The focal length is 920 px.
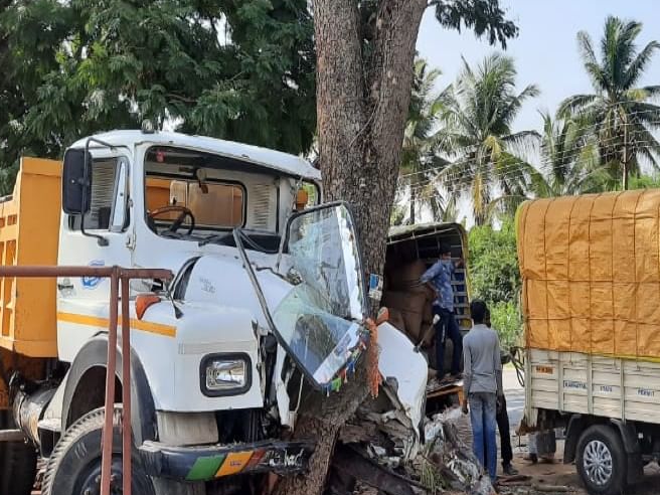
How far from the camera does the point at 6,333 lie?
7.17m

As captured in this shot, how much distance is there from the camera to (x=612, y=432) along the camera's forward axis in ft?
27.1

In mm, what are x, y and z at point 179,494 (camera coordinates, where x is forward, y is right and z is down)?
(5078, -797, 1327)

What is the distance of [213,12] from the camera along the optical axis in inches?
532

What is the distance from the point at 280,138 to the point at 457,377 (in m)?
4.48

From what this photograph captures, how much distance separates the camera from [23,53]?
13.4m

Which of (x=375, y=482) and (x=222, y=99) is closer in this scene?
(x=375, y=482)

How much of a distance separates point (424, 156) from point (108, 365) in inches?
1225

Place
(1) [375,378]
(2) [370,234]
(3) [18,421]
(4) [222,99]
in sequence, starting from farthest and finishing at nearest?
(4) [222,99] → (3) [18,421] → (2) [370,234] → (1) [375,378]

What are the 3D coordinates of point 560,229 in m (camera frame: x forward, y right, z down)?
(8.86, 2.26, -0.17)

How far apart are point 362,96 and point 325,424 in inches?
86.0

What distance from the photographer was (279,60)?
12165 millimetres

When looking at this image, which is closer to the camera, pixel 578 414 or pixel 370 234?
pixel 370 234

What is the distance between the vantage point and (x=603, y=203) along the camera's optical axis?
8511 millimetres

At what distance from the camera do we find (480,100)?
111ft

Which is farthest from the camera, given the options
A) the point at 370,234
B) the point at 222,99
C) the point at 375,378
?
the point at 222,99

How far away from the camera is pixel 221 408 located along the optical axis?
194 inches

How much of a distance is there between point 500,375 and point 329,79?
157 inches

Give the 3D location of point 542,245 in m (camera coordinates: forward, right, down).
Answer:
(9.06, 2.13, -0.02)

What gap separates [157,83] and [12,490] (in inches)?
225

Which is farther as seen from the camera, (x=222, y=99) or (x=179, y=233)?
(x=222, y=99)

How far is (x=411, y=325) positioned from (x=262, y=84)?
3864 millimetres

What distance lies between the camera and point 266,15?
12.6 m
